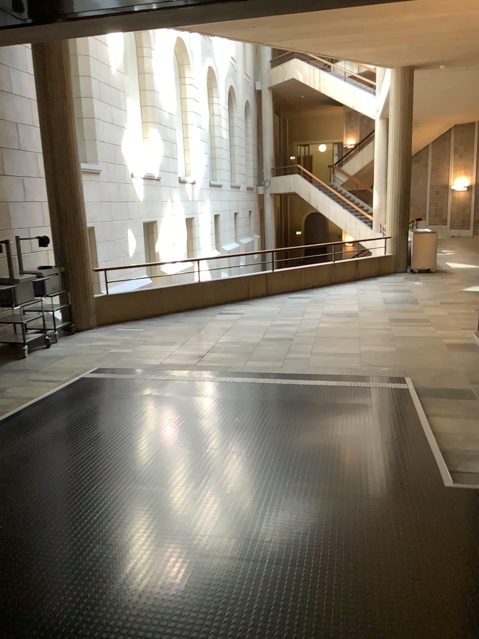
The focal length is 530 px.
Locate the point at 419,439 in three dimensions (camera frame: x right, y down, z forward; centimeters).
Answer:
(134, 94, 392)

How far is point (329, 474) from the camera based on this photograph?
11.1ft

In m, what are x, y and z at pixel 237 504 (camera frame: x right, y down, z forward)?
(-0.01, 1.10, 3.04)

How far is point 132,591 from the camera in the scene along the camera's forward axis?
2.30 meters

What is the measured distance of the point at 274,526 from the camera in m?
2.79

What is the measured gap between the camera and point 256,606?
2.20 metres

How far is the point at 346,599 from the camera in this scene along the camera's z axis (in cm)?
222

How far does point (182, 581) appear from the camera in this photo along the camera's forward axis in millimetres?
2361

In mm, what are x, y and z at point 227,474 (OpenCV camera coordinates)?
(-74, 1043, 3418)

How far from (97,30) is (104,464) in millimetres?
2800

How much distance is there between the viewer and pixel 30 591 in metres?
2.31

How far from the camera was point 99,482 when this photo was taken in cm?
331

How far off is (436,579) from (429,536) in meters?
0.32

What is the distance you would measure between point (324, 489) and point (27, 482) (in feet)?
6.09

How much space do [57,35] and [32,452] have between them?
9.05 ft

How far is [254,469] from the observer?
348cm
